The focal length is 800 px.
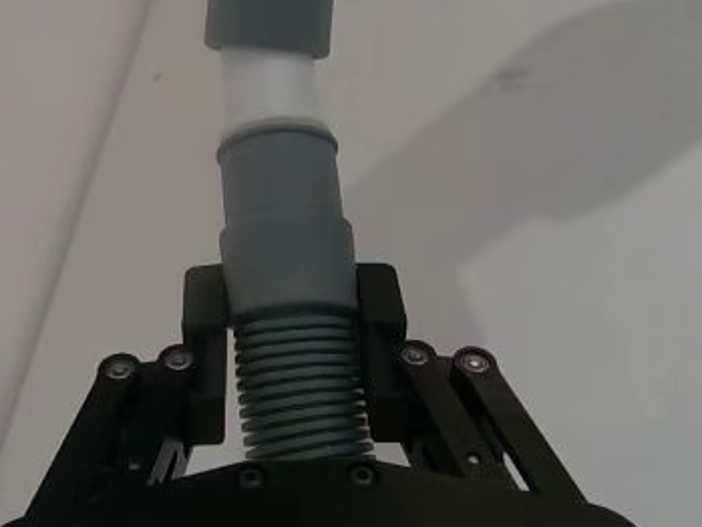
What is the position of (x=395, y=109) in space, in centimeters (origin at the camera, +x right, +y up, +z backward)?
(2.4, 8.6, -44.0)

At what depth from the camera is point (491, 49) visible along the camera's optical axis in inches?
16.99

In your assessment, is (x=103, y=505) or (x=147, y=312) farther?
(x=147, y=312)

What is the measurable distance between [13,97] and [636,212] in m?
0.371

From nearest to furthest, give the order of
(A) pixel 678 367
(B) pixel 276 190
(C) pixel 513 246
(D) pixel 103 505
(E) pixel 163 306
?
(D) pixel 103 505, (B) pixel 276 190, (A) pixel 678 367, (C) pixel 513 246, (E) pixel 163 306

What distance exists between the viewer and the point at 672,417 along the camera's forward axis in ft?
0.979

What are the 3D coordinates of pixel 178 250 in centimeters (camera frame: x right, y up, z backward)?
(-10.1, 0.8, -45.5)

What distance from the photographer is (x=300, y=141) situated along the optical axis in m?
0.166

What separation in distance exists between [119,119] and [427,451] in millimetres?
468

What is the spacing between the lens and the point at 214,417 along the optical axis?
15.7cm

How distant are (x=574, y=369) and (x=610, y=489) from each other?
47 mm

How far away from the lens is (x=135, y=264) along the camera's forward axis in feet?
1.517

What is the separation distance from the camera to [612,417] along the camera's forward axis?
1.005 ft

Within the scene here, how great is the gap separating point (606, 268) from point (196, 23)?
0.382 m

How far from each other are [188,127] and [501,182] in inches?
9.13

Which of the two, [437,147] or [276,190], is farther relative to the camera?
[437,147]

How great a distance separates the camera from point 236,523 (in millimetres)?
118

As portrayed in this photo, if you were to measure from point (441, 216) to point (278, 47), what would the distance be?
0.745 feet

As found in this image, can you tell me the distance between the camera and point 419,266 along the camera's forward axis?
0.377m

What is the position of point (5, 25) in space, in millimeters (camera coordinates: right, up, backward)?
(-224, 154, -483)

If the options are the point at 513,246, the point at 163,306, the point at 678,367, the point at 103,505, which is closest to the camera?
the point at 103,505

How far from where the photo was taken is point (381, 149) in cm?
42.9

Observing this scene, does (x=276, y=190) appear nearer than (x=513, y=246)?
Yes
